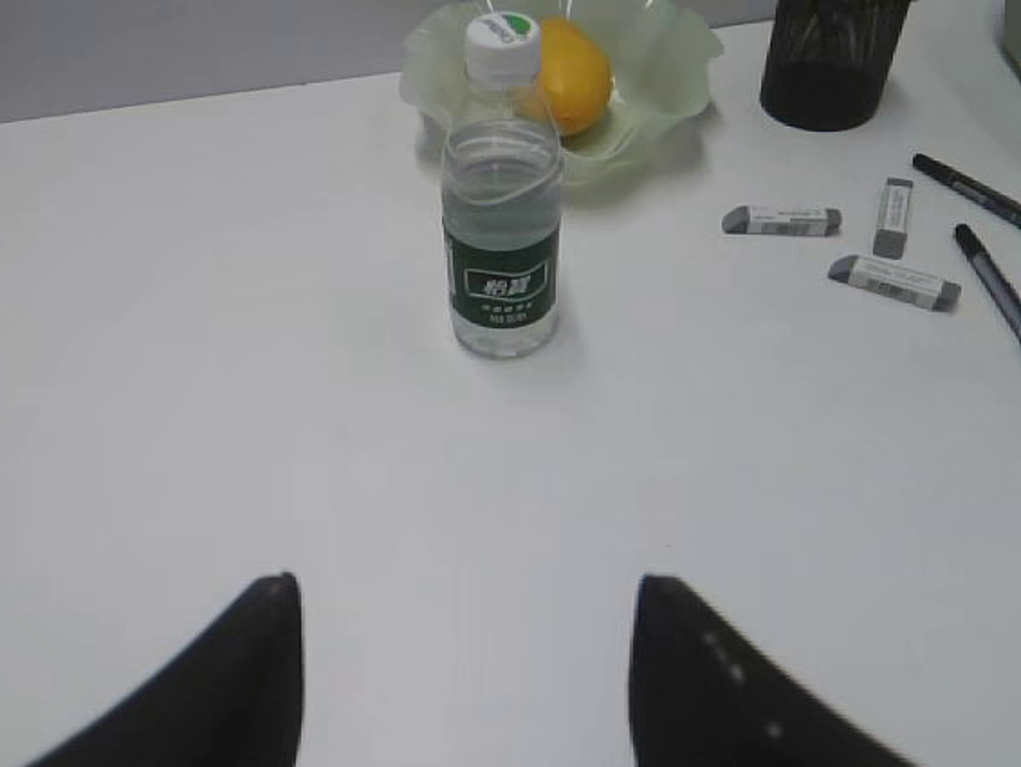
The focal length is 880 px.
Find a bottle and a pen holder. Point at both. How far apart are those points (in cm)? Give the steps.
Bottle: at (502, 148), depth ≈ 40.0 cm
Pen holder: at (830, 49), depth ≈ 56.7 cm
Offset in the image plane ≈ 24.4 cm
Depth offset = 56.7 - 40.0 = 16.7 cm
Distance = √(offset in the image plane² + depth offset²) = √(24.4² + 16.7²) = 29.6 cm
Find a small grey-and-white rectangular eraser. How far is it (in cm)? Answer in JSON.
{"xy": [890, 239], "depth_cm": 51.3}
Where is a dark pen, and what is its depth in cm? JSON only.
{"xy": [975, 251], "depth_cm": 50.0}
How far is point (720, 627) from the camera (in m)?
0.10
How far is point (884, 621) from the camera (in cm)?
36.8
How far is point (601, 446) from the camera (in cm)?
43.8
